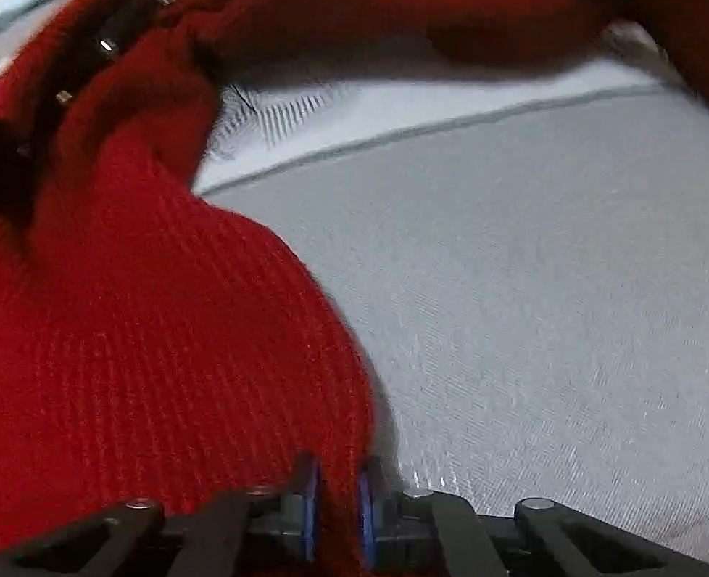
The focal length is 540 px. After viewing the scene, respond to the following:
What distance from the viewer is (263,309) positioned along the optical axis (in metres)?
0.17

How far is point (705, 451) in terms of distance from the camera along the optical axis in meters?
0.15

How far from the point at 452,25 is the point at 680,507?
23.6 centimetres

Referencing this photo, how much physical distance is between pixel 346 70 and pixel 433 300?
0.16 meters

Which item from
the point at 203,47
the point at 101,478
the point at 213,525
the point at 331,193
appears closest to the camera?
the point at 213,525

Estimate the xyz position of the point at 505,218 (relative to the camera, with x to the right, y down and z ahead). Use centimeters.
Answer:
(6.2, -2.9, 21.8)

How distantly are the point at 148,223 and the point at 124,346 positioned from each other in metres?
0.05

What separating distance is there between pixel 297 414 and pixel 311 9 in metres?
0.20

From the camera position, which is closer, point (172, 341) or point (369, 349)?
point (172, 341)

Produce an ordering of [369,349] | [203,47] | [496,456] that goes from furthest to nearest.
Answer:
1. [203,47]
2. [369,349]
3. [496,456]

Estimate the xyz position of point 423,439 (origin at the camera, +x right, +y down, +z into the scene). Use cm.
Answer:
(2.3, 4.9, 17.4)

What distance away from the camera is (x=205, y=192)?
0.850 ft

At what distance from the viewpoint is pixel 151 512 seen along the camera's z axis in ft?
0.27

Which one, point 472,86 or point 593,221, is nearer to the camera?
point 593,221

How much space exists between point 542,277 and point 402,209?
65mm

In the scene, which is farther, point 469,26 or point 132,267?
point 469,26

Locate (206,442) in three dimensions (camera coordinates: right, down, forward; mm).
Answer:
(-42, 43, 147)

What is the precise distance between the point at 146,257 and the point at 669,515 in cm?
20.3

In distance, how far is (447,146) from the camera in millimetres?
245

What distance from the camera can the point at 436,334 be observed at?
194 millimetres

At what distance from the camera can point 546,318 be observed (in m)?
0.19

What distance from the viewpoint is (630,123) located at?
0.24m

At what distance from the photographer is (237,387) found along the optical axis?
15.9 cm
